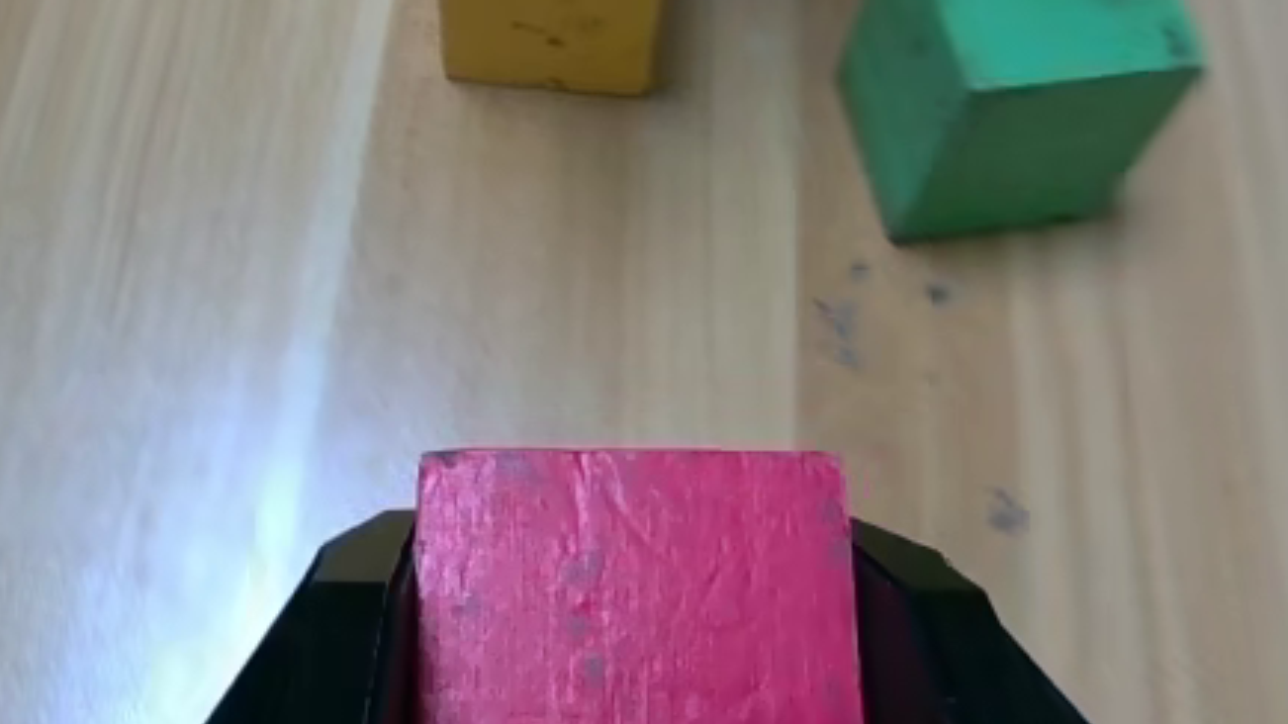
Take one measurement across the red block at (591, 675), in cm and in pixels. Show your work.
Actual span ≈ 4.0 cm
Opposite edges: (419, 675), (856, 675)
Span in pixels = 856 - 419 = 437 px
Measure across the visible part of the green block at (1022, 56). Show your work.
Actual span ≈ 5.7 cm
Opposite edges: (840, 80), (1196, 35)
Span in pixels = sqrt((1196 - 840)^2 + (80 - 35)^2) = 359 px
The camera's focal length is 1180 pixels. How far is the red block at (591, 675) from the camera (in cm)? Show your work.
Depth = focal length * actual span / span in pixels = 1180 * 4.0 / 437 = 10.8 cm
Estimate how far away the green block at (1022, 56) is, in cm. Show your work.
Depth = focal length * actual span / span in pixels = 1180 * 5.7 / 359 = 18.7 cm
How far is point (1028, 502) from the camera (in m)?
0.186
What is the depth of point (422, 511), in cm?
11.3
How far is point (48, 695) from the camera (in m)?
0.169
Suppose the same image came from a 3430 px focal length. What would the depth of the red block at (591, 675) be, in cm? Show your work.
Depth = focal length * actual span / span in pixels = 3430 * 4.0 / 437 = 31.4 cm
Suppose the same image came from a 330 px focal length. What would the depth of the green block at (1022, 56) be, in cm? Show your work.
Depth = focal length * actual span / span in pixels = 330 * 5.7 / 359 = 5.2 cm
